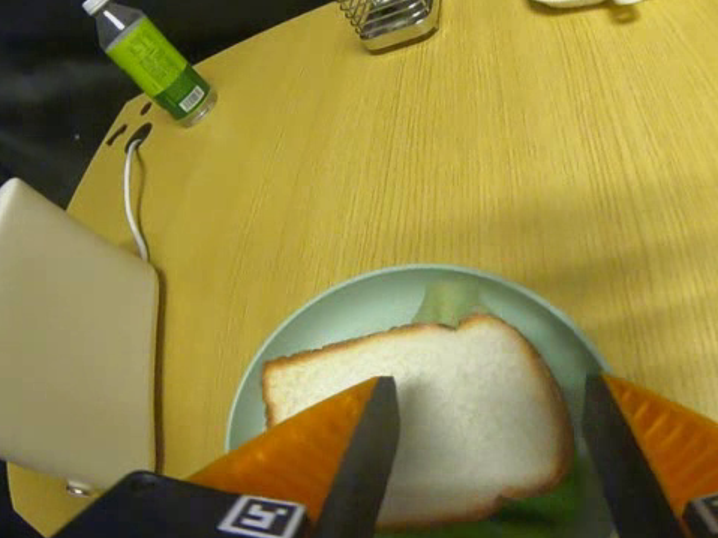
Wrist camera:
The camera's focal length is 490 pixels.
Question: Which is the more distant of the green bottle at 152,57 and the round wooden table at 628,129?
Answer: the green bottle

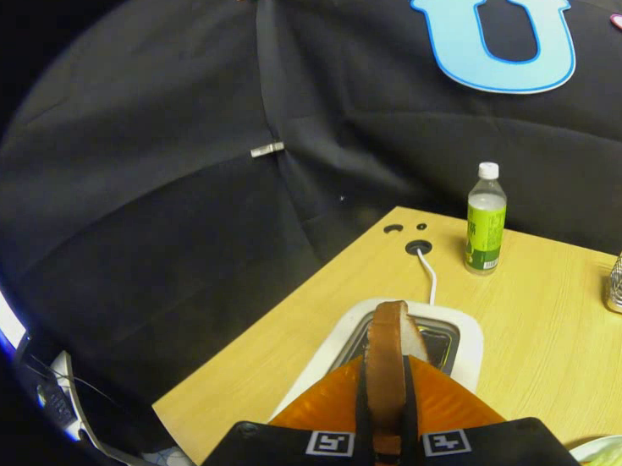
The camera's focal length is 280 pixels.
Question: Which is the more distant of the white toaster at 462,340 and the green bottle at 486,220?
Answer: the green bottle

